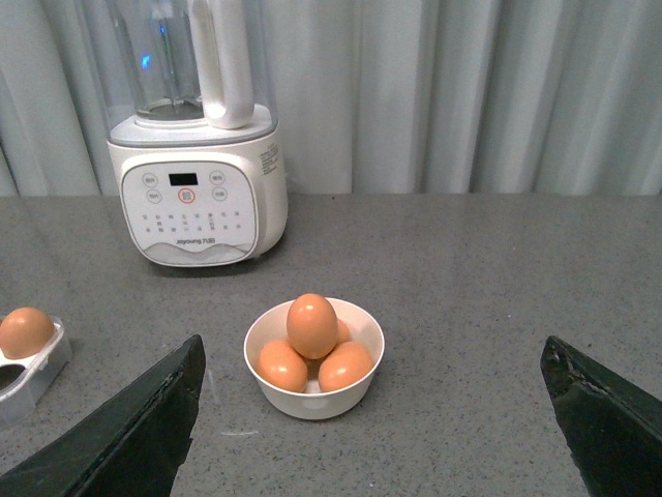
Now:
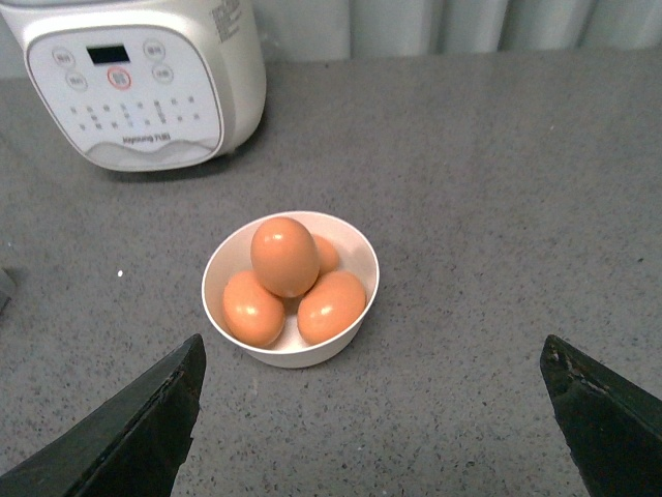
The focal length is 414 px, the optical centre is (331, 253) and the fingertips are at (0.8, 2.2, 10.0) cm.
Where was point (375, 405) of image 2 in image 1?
[383, 451]
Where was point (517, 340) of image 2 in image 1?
[496, 402]
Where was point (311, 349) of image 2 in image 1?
[329, 394]
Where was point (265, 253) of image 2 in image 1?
[298, 320]
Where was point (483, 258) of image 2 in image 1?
[465, 341]
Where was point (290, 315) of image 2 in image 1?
[311, 378]
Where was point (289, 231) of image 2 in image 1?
[318, 304]
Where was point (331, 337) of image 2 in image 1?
[345, 386]
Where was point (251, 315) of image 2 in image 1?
[282, 368]
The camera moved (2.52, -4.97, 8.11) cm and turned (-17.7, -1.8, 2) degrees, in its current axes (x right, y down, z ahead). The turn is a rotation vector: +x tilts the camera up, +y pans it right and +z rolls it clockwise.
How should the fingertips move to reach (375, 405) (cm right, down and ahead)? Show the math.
Same point in image 1: (383, 451)
Lens distortion: small
Without the rotation = (383, 451) rotated by (17.7, 1.8, -2) degrees = (395, 309)
Parallax in y = 309 - 405 = -96 px
Pixels from centre = 309 - 253 = 56 px
Depth = (focal length * move down - pixels from centre * move ahead) / parallax = (414 * (-4.97) - 56 * 8.11) / (-96) = (-2057.58 - 454.16) / (-96) = -2511.74 / (-96) = 26.2 cm
Right of the camera = (x - centre x) * depth / focal length = (375 - 331) * 26.2 / 414 = 2.8 cm
Down from the camera = (y - centre y) * depth / focal length = (405 - 253) * 26.2 / 414 = 9.6 cm
Offset = (right, down, depth) - fingertips = (2.8, 9.6, 26.2) - (0.8, 2.2, 10.0) = (2.0, 7.4, 16.2) cm
Between the fingers? no
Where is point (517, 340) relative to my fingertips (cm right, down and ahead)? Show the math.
Same point in image 1: (496, 402)
Lens distortion: small
Without the rotation = (496, 402) rotated by (17.7, 1.8, -2) degrees = (504, 263)
Parallax in y = 263 - 340 = -77 px
Pixels from centre = 263 - 253 = 10 px
Depth = (focal length * move down - pixels from centre * move ahead) / parallax = (414 * (-4.97) - 10 * 8.11) / (-77) = (-2057.58 - 81.1) / (-77) = -2138.68 / (-77) = 27.8 cm
Right of the camera = (x - centre x) * depth / focal length = (517 - 331) * 27.8 / 414 = 12.5 cm
Down from the camera = (y - centre y) * depth / focal length = (340 - 253) * 27.8 / 414 = 5.8 cm
Offset = (right, down, depth) - fingertips = (12.5, 5.8, 27.8) - (0.8, 2.2, 10.0) = (11.7, 3.6, 17.8) cm
Between the fingers? no
